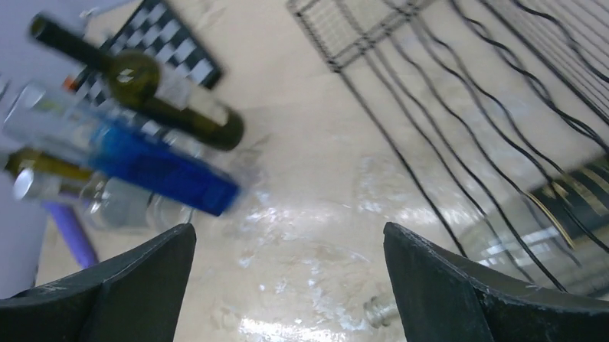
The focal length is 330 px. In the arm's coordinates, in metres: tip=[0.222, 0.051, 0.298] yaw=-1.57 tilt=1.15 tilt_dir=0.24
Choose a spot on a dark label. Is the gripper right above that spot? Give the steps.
Dark label: at (581, 187)
Going straight down, the gripper lands at: (403, 268)
Offset right in the image ≈ 0.159 m
Offset up in the image ≈ 0.057 m
Image right, in the arm's axes = (cos(yaw), sin(yaw)) = (cos(-1.57), sin(-1.57)) = (0.001, -1.000)
Image up, in the arm's axes = (-sin(yaw), cos(yaw)) = (1.000, 0.001)
Move = offset right * image right + offset up * image up = 0.159 * (0.001, -1.000) + 0.057 * (1.000, 0.001) = (0.057, -0.159) m
Goal = tip + move = (0.222, 0.051) + (0.057, -0.159) = (0.279, -0.108) m
Length of the move = sqrt(0.057^2 + (-0.159)^2) = 0.169 m
Lined up (within 0.02 m)? 0.169 >= 0.02, so no
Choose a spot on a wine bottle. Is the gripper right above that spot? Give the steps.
Wine bottle: at (149, 88)
Going straight down, the gripper lands at: (403, 268)
Offset right in the image ≈ -0.234 m
Offset up in the image ≈ 0.202 m
Image right, in the arm's axes = (cos(yaw), sin(yaw)) = (cos(-1.57), sin(-1.57)) = (0.001, -1.000)
Image up, in the arm's axes = (-sin(yaw), cos(yaw)) = (1.000, 0.001)
Move = offset right * image right + offset up * image up = -0.234 * (0.001, -1.000) + 0.202 * (1.000, 0.001) = (0.202, 0.234) m
Goal = tip + move = (0.222, 0.051) + (0.202, 0.234) = (0.424, 0.285) m
Length of the move = sqrt(0.202^2 + 0.234^2) = 0.309 m
Lined up (within 0.02 m)? 0.309 >= 0.02, so no
